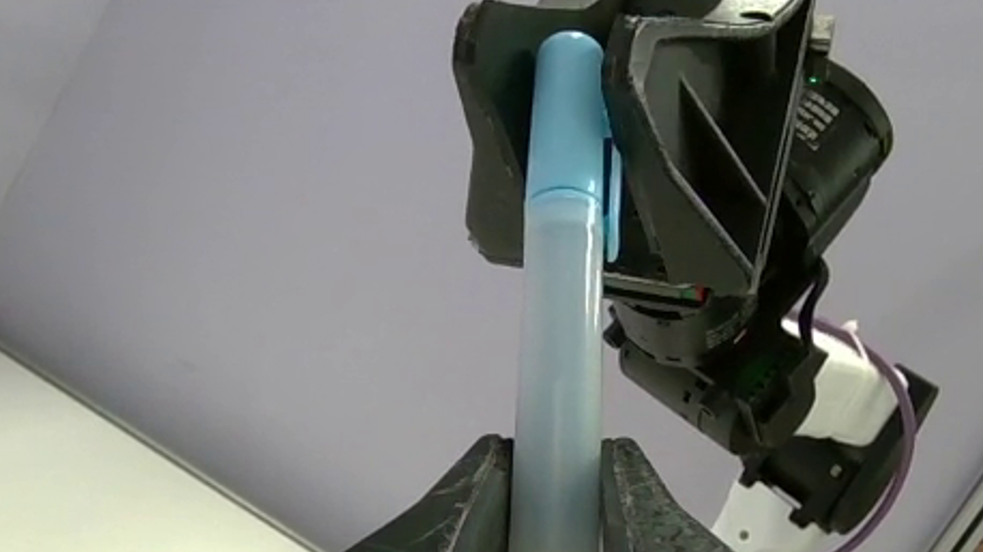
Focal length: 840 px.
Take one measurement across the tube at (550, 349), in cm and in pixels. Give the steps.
Actual size: about 1.4 cm
Edge pixels: (520, 349), (601, 351)
Size in the image = sqrt((601 - 520)^2 + (351 - 349)^2) = 81 px
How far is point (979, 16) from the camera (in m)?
0.782
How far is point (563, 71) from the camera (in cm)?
16.5
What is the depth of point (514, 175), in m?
0.183
